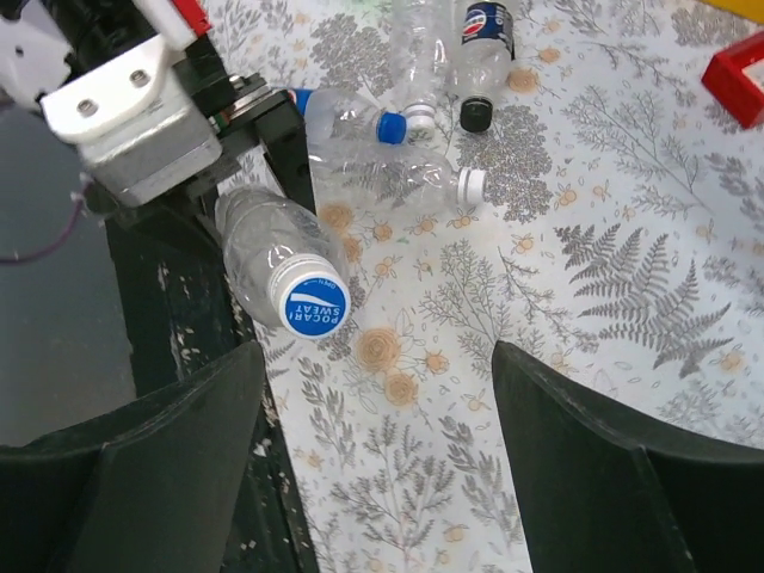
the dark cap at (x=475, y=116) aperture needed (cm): 2.8
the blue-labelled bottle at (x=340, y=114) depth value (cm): 46.0
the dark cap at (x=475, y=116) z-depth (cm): 43.8
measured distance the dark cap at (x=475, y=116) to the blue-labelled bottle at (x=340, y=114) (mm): 131
